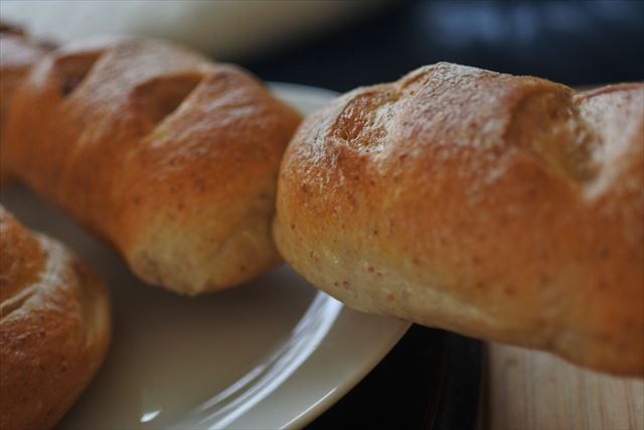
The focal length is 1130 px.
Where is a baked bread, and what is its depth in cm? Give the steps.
Location: (156, 157)
Edges: (29, 77), (279, 258)
Size in the image = √((279 - 29)² + (258 - 77)²) = 309 px
Real size ≈ 9.5 cm
Distance = focal length × real size / size in the image = 1130 × 9.5 / 309 = 34.7 cm
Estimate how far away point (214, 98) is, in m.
0.351
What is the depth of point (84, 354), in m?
0.326
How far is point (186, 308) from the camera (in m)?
0.360
